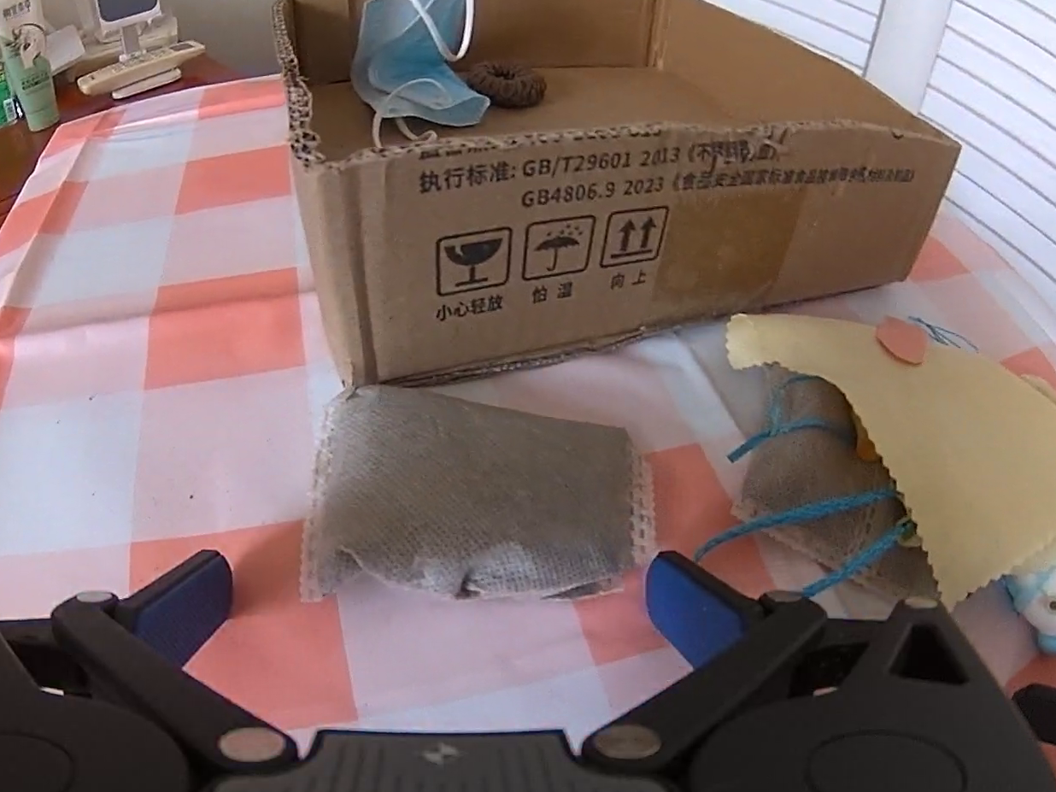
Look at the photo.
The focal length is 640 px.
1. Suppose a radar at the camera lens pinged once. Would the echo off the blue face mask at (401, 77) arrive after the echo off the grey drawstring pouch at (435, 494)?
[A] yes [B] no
[A]
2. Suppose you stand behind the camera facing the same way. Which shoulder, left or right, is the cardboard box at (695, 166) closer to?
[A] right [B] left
[A]
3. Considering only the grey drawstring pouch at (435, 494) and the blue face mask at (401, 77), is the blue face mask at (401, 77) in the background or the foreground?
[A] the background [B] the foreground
[A]
